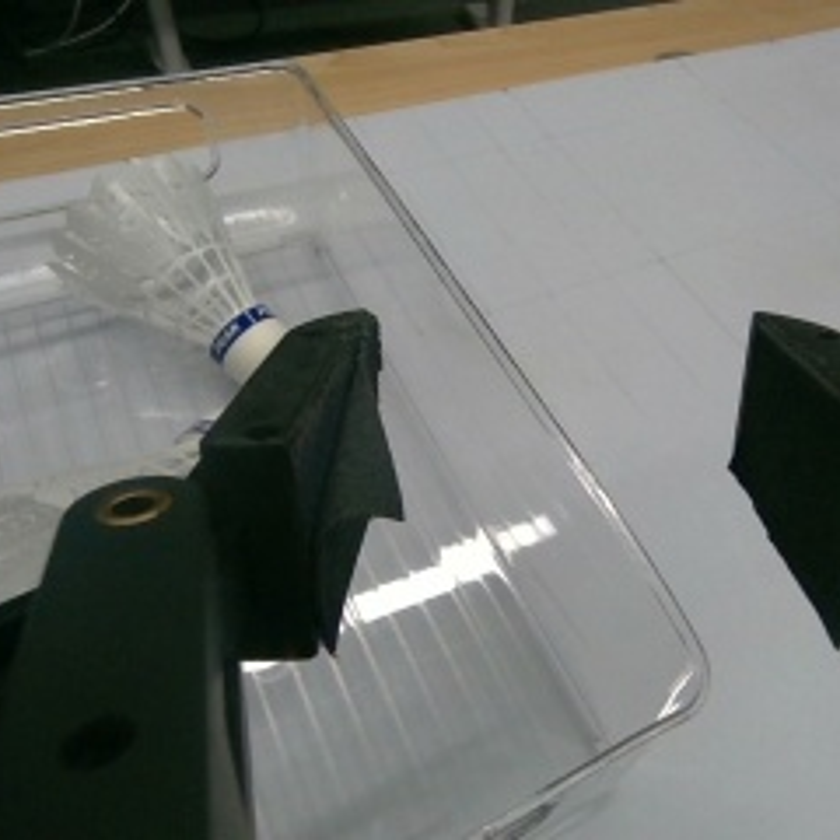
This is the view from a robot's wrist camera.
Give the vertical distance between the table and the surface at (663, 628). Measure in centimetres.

about 7.3 centimetres

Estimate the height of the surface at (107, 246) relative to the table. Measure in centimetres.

about 5.0 centimetres

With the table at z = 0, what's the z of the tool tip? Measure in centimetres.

about 14.2 centimetres

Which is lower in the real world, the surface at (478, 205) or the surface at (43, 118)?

the surface at (478, 205)

